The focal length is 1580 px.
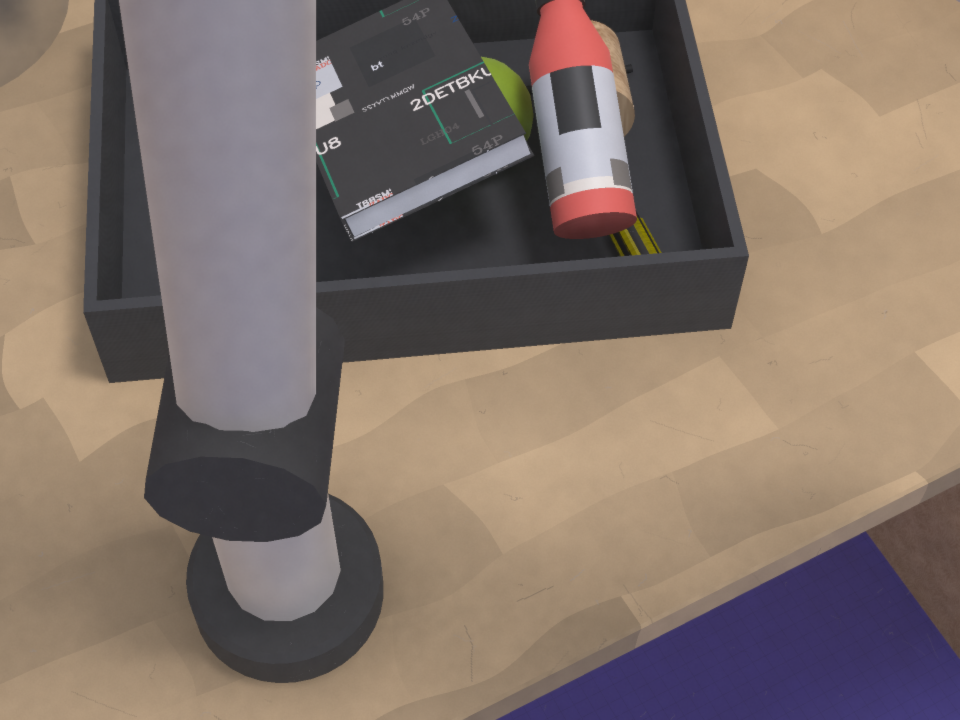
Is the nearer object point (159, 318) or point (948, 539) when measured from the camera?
point (159, 318)

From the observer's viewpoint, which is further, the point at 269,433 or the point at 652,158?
the point at 652,158

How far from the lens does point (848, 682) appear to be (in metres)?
1.823

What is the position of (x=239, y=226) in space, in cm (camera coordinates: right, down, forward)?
(-8.3, -4.6, 54.5)

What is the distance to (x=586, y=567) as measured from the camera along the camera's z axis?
2.903ft

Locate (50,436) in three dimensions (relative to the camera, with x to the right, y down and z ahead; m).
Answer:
(-0.253, 0.045, 0.930)

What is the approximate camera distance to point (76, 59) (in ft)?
3.586

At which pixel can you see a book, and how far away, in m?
(407, 115), 0.942 m

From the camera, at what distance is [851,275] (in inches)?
39.18

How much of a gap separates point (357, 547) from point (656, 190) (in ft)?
1.080

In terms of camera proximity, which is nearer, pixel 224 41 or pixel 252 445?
pixel 224 41

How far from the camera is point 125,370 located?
94.0 centimetres

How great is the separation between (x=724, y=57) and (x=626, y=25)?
72 mm

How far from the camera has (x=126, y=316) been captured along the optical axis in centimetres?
89.5

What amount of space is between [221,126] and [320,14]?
0.582 metres

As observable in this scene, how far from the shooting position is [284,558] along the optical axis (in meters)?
0.770

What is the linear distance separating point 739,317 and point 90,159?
40.6 cm

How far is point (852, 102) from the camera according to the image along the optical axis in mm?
1074
